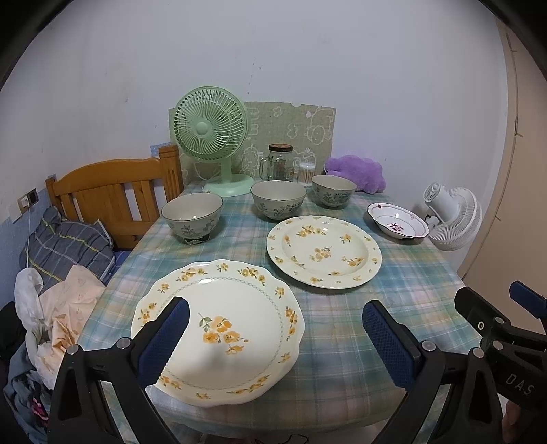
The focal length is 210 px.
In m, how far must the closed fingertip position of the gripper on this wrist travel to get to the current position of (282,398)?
0.147

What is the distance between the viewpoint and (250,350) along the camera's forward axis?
222 millimetres

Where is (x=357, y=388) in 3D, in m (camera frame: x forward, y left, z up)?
(0.183, -0.094, -0.173)

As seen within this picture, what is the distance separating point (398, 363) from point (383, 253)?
0.376 m

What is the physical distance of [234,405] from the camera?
0.168m

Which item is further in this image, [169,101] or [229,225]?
[169,101]

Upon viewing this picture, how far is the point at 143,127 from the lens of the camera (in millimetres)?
610

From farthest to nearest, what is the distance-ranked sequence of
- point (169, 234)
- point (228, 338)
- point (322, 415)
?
point (169, 234) > point (228, 338) > point (322, 415)

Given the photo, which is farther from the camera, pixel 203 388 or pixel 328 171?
pixel 328 171

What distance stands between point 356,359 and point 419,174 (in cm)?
84.7

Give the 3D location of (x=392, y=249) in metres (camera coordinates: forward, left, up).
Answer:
(0.410, -0.257, -0.025)

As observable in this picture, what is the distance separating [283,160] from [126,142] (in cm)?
65.3

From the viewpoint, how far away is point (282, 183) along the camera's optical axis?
0.517 metres

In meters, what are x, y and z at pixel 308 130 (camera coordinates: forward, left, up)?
(0.657, -0.116, 0.376)

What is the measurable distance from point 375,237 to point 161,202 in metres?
0.799

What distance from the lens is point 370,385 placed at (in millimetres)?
184

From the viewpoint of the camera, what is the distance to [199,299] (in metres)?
0.280

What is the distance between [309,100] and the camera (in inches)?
23.43

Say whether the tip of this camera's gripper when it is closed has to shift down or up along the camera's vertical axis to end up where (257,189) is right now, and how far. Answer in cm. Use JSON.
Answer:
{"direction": "up", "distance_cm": 15.2}

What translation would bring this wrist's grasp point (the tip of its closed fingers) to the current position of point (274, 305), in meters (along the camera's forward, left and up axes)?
(0.139, 0.002, -0.055)

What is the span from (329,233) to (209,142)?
36.7 cm

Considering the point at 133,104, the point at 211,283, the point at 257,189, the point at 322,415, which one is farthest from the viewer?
the point at 133,104

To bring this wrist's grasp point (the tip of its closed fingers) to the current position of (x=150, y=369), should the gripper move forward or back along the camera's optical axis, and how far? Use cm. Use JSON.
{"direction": "back", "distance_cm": 7.0}

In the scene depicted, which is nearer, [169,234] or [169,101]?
[169,234]

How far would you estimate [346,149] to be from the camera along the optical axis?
2.272 ft

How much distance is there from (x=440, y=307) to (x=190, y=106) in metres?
0.695

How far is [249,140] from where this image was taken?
2.223 feet
